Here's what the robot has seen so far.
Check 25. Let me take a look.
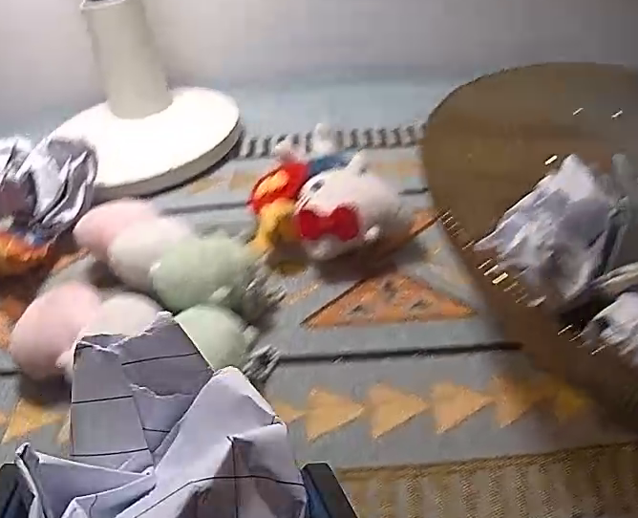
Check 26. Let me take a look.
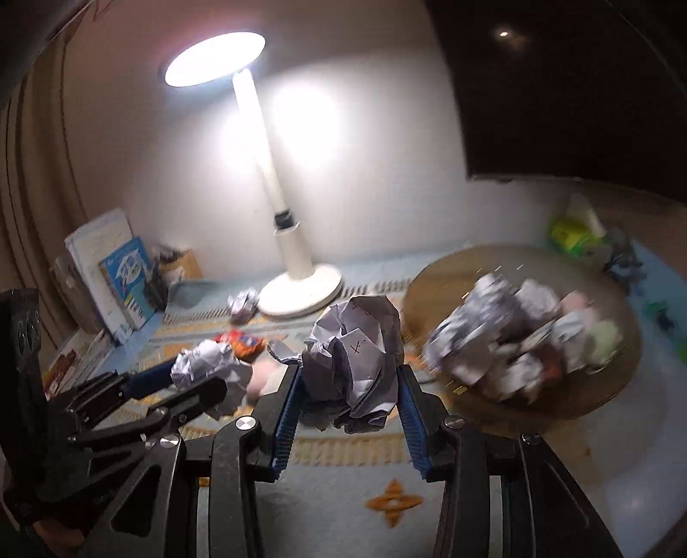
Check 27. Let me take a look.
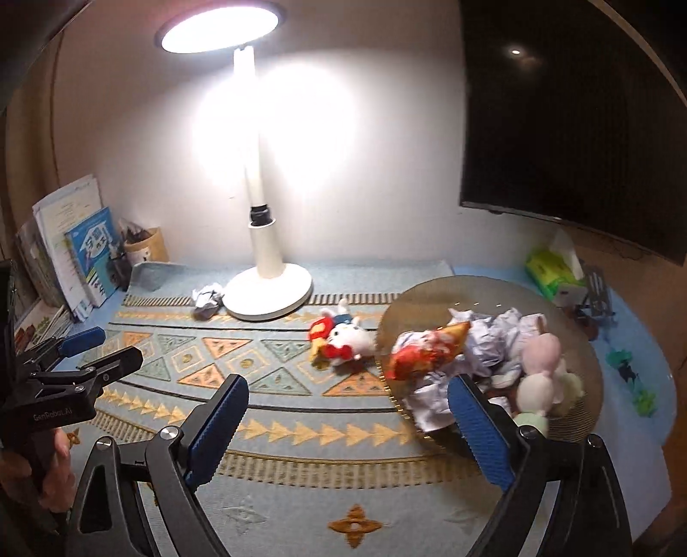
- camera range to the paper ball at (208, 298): 14.7 inches.
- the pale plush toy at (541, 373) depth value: 7.1 inches.
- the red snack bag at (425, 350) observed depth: 8.7 inches.
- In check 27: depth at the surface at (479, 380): 9.4 inches.
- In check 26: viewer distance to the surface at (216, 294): 21.9 inches.
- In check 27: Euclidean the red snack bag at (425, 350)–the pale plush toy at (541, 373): 4.4 inches.
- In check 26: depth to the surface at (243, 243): 21.0 inches.
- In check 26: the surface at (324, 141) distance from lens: 16.0 inches.
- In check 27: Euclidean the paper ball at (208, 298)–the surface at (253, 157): 9.0 inches.
